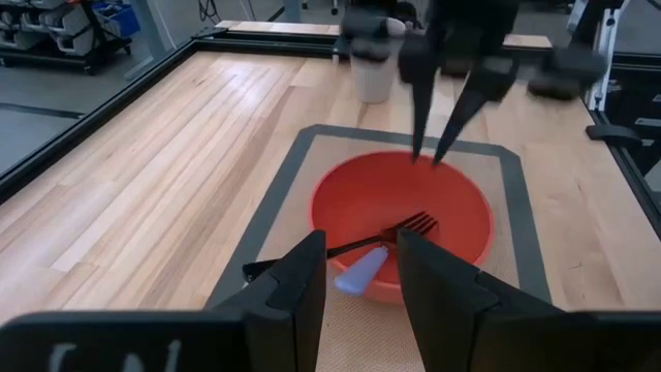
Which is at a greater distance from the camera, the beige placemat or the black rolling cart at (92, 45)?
black rolling cart
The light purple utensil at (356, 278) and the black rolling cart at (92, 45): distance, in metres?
3.277
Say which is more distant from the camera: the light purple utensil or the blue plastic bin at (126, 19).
blue plastic bin
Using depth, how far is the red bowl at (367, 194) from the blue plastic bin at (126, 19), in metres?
3.565
